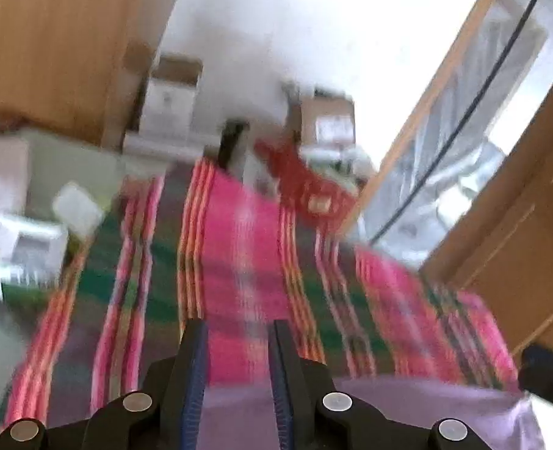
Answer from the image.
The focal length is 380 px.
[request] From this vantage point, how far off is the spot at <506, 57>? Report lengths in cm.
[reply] Looks like 147.0 cm.
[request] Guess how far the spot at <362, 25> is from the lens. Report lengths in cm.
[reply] Looks like 115.0 cm.
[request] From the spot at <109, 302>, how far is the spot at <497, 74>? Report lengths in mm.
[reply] I'd say 1942 mm.
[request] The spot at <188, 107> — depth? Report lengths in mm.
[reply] Roughly 1167 mm.
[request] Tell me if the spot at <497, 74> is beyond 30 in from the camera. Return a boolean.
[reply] true
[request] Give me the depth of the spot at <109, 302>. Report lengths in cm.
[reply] Maybe 32.5 cm.
